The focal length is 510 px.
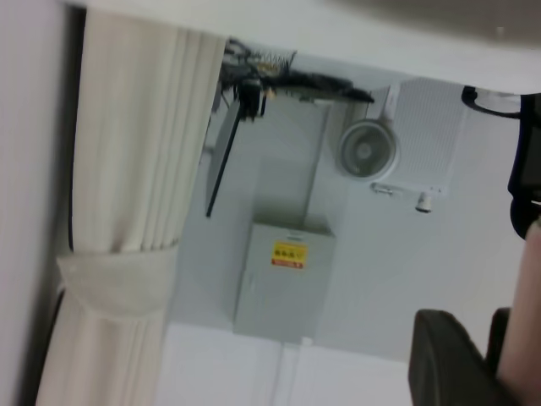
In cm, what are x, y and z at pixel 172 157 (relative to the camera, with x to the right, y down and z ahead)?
(-13.3, -7.1, 73.1)

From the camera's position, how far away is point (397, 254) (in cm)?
345.4

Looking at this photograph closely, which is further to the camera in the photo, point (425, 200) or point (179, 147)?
point (425, 200)

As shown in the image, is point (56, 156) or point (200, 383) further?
point (200, 383)

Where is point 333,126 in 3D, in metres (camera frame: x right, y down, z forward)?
(0.430, -0.519, 3.288)

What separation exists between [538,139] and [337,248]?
1.35 metres

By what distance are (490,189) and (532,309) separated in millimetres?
3560

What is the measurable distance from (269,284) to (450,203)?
4.284 ft

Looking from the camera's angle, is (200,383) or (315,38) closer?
(315,38)

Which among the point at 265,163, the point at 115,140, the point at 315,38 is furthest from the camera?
the point at 265,163

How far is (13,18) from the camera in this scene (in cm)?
52.4

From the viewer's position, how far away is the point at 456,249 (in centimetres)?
345.7

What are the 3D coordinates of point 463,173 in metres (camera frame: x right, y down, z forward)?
(1.277, -0.219, 3.351)

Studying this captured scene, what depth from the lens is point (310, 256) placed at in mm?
3414

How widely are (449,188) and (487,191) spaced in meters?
0.41

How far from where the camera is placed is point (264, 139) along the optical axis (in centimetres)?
329.0

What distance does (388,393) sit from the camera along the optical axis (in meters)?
3.66

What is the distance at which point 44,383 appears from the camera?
2.415ft

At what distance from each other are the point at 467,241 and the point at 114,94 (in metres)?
3.20

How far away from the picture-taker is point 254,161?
331.6 cm

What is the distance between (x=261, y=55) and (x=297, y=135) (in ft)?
6.57

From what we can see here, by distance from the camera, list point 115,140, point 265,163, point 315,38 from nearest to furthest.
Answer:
point 315,38 → point 115,140 → point 265,163

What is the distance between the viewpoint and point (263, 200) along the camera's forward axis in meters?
3.37
